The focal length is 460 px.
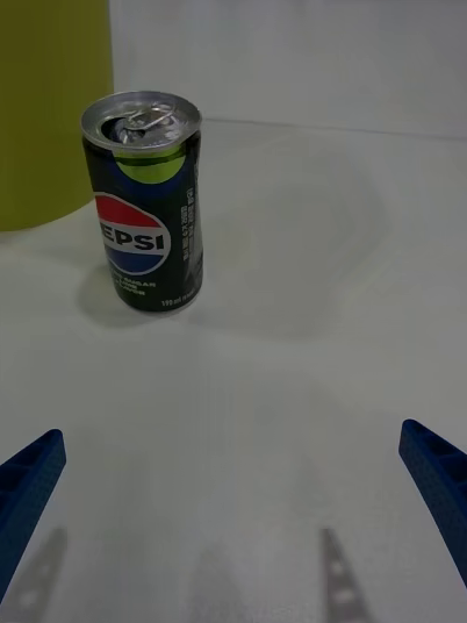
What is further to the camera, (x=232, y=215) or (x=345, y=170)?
(x=345, y=170)

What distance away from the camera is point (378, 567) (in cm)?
17.7

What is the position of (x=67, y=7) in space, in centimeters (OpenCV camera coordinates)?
(-8.9, -16.3, 24.0)

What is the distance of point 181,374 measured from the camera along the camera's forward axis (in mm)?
233

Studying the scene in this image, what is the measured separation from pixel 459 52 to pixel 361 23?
0.132 m

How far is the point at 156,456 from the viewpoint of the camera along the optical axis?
204mm

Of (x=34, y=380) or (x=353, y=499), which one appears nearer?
(x=353, y=499)

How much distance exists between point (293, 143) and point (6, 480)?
0.345 m

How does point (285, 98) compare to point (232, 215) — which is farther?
point (285, 98)

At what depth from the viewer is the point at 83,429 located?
8.33 inches

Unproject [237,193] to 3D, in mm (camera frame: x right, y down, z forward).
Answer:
(3, -87, 337)

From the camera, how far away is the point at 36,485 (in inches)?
4.62

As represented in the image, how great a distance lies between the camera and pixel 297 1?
2.100ft

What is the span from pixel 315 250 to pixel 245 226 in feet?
0.166

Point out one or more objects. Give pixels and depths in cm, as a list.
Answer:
- green bin (27, 73): 24.2 cm
- can (149, 208): 20.2 cm

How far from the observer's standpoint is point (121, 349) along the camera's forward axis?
0.242 meters

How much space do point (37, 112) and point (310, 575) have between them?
0.272 m

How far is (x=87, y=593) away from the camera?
0.167 m
